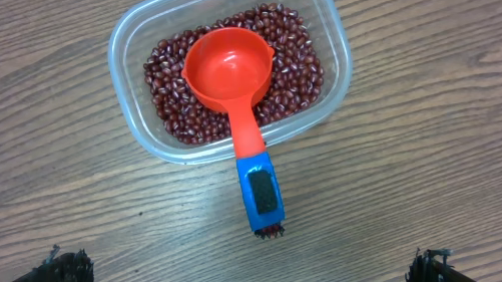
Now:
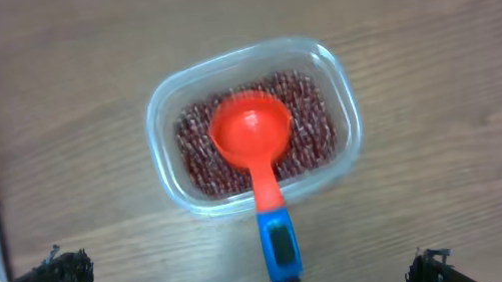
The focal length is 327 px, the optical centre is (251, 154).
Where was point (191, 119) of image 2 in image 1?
[164, 61]
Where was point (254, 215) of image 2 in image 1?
[234, 163]
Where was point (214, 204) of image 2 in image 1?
[191, 152]
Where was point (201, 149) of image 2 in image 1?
[176, 93]
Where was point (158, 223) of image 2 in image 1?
[134, 175]
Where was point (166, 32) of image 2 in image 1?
out of view
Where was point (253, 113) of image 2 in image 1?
[231, 53]
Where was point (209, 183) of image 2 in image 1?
[186, 131]
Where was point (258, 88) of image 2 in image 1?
[237, 25]
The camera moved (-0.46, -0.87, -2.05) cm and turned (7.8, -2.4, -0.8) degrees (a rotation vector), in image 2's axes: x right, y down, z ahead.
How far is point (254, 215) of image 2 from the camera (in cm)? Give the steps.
Same point in image 1: (234, 163)
Lens distortion: small
Without the rotation = (234, 163) rotated by (-7.8, 2.4, 0.8) degrees = (247, 208)
Parallax in x = 247 − 254 = -7 px, too small to triangulate
Depth ≈ 30.6 cm
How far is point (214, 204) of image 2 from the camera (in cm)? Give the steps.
Same point in image 1: (191, 152)
Lens distortion: small
Without the rotation = (191, 152) rotated by (-7.8, 2.4, 0.8) degrees = (204, 196)
Parallax in x = 204 − 214 = -10 px
Pixels from centre = 204 − 251 = -47 px
Depth = (focal length × move right − pixels from centre × move ahead) ÷ parallax = (327 × (-0.46) − (-47) × (-2.05)) ÷ (-10) = (-150.42 − 96.35) ÷ (-10) = -246.77 ÷ (-10) = 24.7 cm
